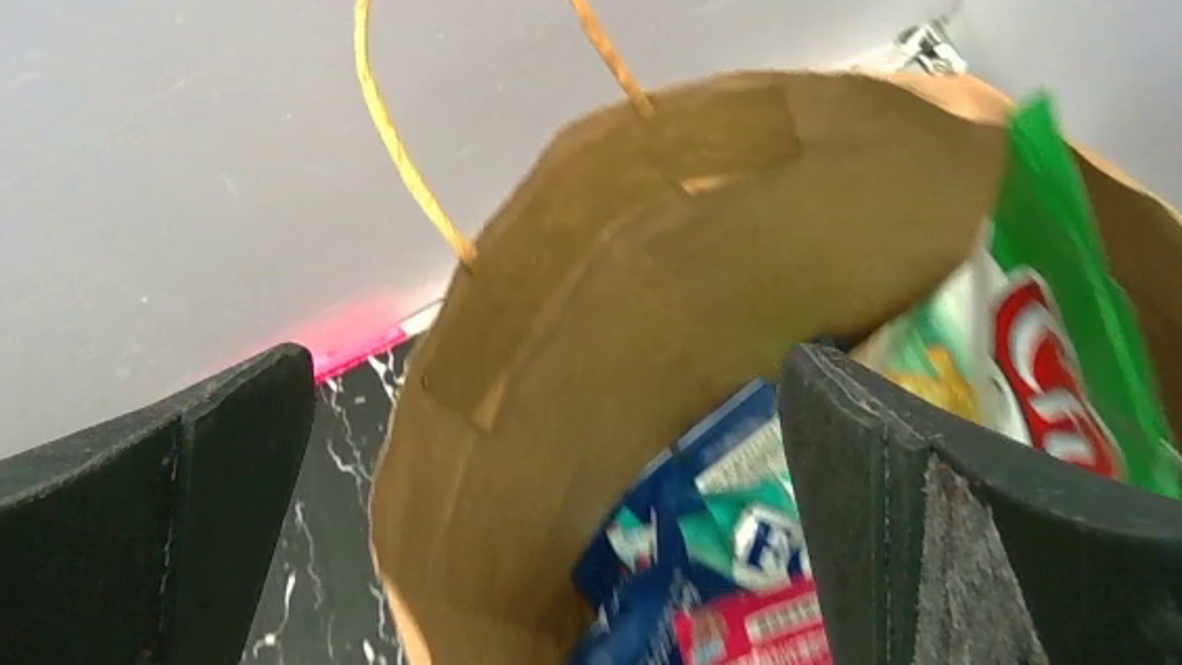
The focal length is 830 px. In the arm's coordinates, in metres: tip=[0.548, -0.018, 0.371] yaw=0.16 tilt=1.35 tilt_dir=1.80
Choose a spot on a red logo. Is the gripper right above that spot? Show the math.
Red logo: pixel (1034, 354)
Where the gripper would land: (715, 529)
Gap right in the image ≈ 0.112 m
Gap up in the image ≈ 0.033 m
Image right, in the arm's axes = (cos(yaw), sin(yaw)) = (cos(0.16), sin(0.16)) = (0.987, 0.159)
Image up, in the arm's axes = (-sin(yaw), cos(yaw)) = (-0.159, 0.987)
Move = gap right * image right + gap up * image up = 0.112 * (0.987, 0.159) + 0.033 * (-0.159, 0.987) = (0.105, 0.050) m
Goal = tip + move = (0.548, -0.018) + (0.105, 0.050) = (0.653, 0.032) m
Distance to move = sqrt(0.105^2 + 0.050^2) = 0.116 m
Lined up (within 0.02 m)? 0.116 >= 0.02, so no
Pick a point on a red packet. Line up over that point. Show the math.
Red packet: pixel (754, 647)
Where the gripper would land: (715, 529)
Gap right in the image ≈ 0.016 m
Gap up in the image ≈ -0.045 m
Image right, in the arm's axes = (cos(yaw), sin(yaw)) = (cos(0.16), sin(0.16)) = (0.987, 0.159)
Image up, in the arm's axes = (-sin(yaw), cos(yaw)) = (-0.159, 0.987)
Move = gap right * image right + gap up * image up = 0.016 * (0.987, 0.159) + (-0.045) * (-0.159, 0.987) = (0.023, -0.042) m
Goal = tip + move = (0.548, -0.018) + (0.023, -0.042) = (0.571, -0.060) m
Distance to move = sqrt(0.023^2 + (-0.042)^2) = 0.048 m
Already lined up (within 0.02 m)? 0.048 >= 0.02, so no
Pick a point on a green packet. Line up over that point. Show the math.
Green packet: pixel (1065, 379)
Where the gripper would land: (715, 529)
Gap right in the image ≈ 0.114 m
Gap up in the image ≈ 0.020 m
Image right, in the arm's axes = (cos(yaw), sin(yaw)) = (cos(0.16), sin(0.16)) = (0.987, 0.159)
Image up, in the arm's axes = (-sin(yaw), cos(yaw)) = (-0.159, 0.987)
Move = gap right * image right + gap up * image up = 0.114 * (0.987, 0.159) + 0.020 * (-0.159, 0.987) = (0.109, 0.038) m
Goal = tip + move = (0.548, -0.018) + (0.109, 0.038) = (0.657, 0.020) m
Distance to move = sqrt(0.109^2 + 0.038^2) = 0.115 m
Already lined up (within 0.02 m)? 0.115 >= 0.02, so no
